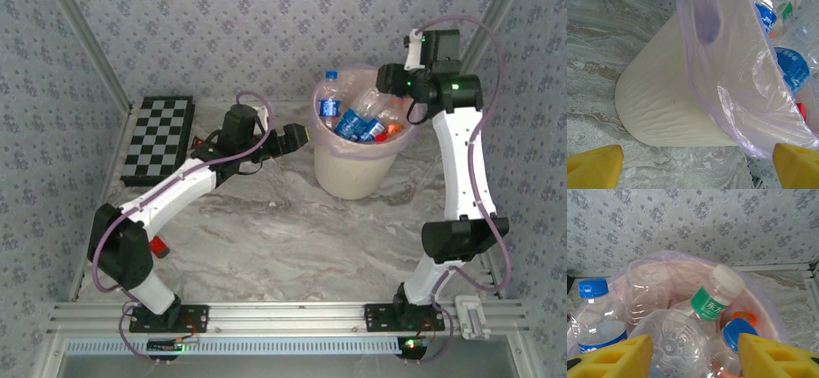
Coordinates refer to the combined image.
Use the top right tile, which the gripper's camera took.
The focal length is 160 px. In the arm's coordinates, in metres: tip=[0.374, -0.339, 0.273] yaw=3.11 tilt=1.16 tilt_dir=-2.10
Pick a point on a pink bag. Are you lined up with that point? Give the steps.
Pink bag: at (736, 82)
Where the gripper would land if lowered straight down: (581, 167)
Offset right in the picture ≈ 0.018 m
Offset up in the picture ≈ 0.049 m
Picture right, in the arm's axes = (cos(yaw), sin(yaw)) = (cos(3.11), sin(3.11)) = (-1.000, 0.032)
Picture up, in the arm's axes = (-sin(yaw), cos(yaw)) = (-0.032, -1.000)
Move = offset right · picture right + offset up · picture up = 0.018 · (-1.000, 0.032) + 0.049 · (-0.032, -1.000) = (-0.020, -0.048) m
Goal = tip + move = (0.374, -0.339) + (-0.020, -0.048) = (0.354, -0.387) m
Length of the move = √((-0.020)² + (-0.048)²) = 0.052 m
Lined up (within 0.02 m)? 0.052 ≥ 0.02, so no
